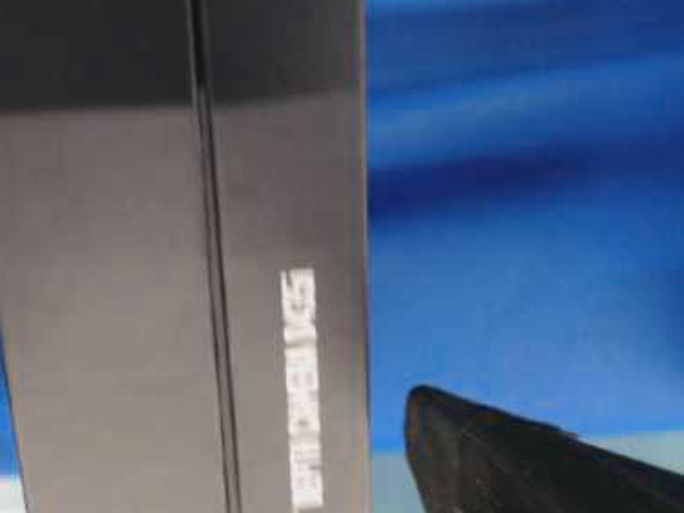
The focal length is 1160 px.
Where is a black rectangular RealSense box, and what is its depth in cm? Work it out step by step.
Pixel: (165, 88)
Edge pixels: (1, 338), (366, 332)
Span in pixels = √((366 − 1)² + (338 − 332)²) = 365 px
Actual span ≈ 5.1 cm
Depth = focal length × actual span / span in pixels = 1160 × 5.1 / 365 = 16.2 cm
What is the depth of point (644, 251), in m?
0.256
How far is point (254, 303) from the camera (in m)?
0.162
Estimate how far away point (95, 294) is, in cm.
16.0
